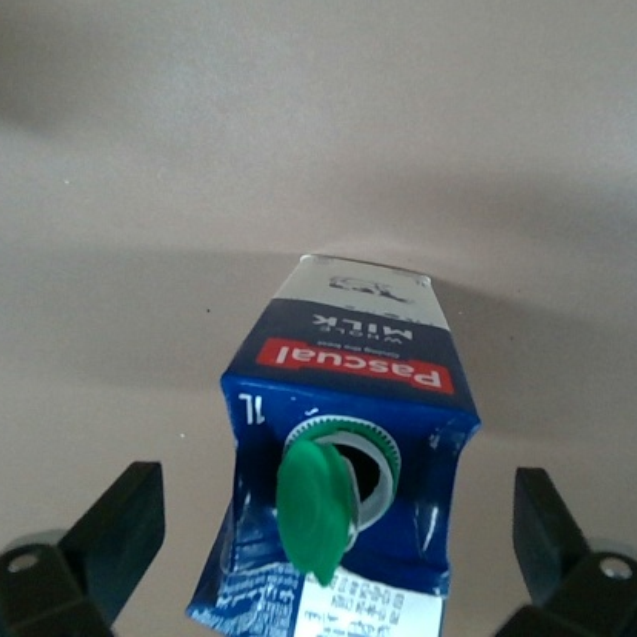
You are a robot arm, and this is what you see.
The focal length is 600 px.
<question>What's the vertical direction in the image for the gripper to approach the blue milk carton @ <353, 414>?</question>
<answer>up</answer>
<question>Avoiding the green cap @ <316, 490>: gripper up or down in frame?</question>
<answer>down</answer>
